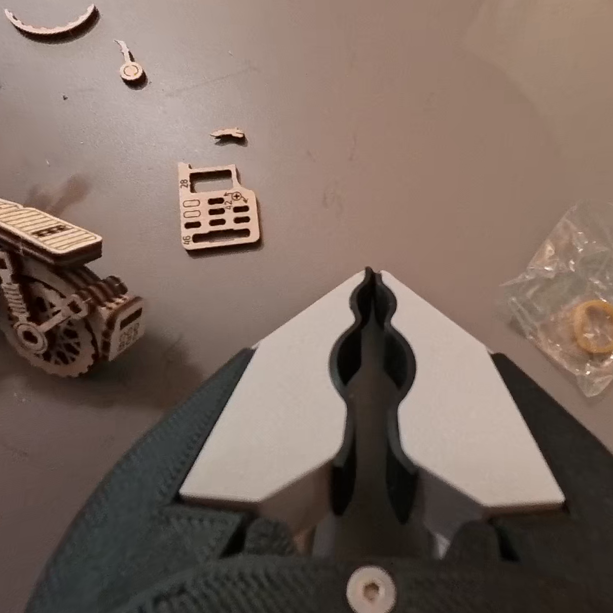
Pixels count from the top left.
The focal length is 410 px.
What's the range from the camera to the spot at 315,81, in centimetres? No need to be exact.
around 18 centimetres
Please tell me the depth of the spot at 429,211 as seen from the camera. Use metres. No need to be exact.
around 0.16 metres
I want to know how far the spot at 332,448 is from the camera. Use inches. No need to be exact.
around 3 inches
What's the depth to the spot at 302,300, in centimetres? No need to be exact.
around 15 centimetres
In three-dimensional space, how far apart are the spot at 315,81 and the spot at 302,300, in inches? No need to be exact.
around 4 inches
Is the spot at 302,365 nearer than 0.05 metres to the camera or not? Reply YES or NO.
NO
